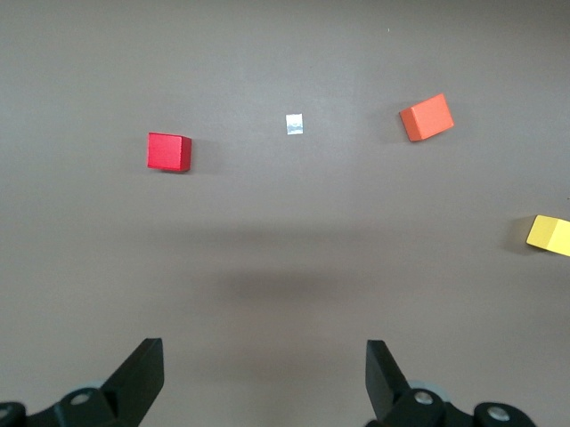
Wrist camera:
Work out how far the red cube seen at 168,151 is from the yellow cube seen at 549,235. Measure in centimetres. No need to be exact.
58 cm
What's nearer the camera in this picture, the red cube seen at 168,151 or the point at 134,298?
the red cube seen at 168,151
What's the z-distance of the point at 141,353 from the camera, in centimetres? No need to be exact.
13 cm
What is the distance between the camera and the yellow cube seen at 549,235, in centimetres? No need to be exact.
52 cm
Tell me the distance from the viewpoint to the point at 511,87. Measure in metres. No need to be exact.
0.52 m
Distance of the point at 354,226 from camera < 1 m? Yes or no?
yes
